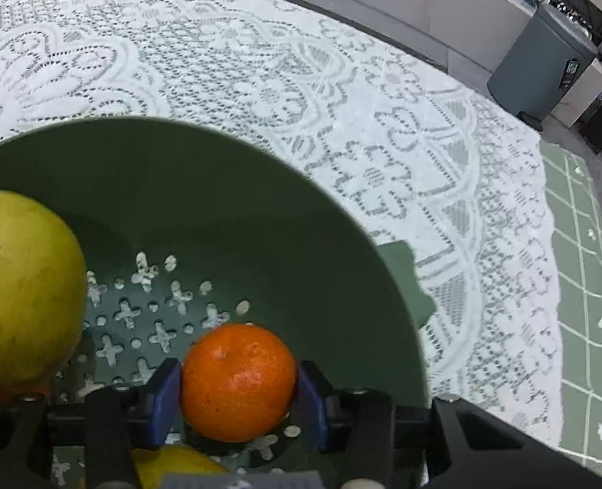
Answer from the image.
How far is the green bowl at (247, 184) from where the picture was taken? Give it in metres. 0.162
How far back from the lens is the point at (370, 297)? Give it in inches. 5.9
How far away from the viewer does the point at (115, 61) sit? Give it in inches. 10.9
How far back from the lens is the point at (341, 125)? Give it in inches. 12.0
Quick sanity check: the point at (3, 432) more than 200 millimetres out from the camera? no
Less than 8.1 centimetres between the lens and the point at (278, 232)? no
